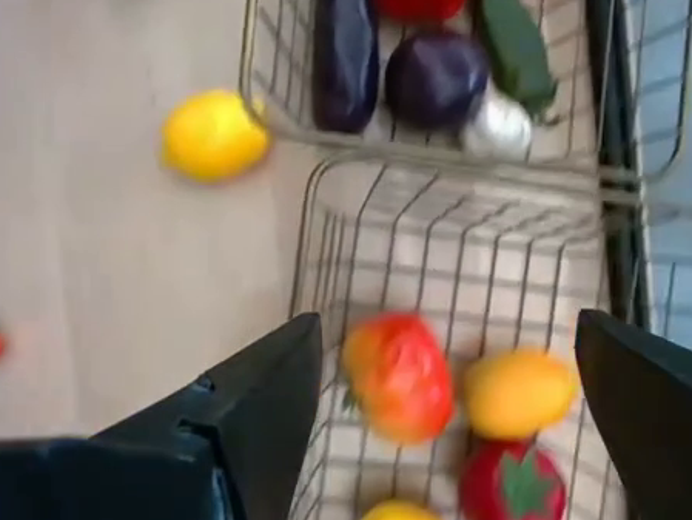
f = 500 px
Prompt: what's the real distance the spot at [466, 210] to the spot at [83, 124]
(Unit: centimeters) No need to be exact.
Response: Around 26 centimeters.

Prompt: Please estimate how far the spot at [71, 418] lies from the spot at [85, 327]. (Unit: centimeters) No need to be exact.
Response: That's roughly 6 centimeters.

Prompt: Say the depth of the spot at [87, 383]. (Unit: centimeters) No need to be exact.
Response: Looks like 35 centimeters.

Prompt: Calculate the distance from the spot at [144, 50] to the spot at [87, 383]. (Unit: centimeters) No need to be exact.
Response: Looks like 22 centimeters.

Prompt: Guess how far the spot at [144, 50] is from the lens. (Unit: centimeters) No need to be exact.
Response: About 34 centimeters.

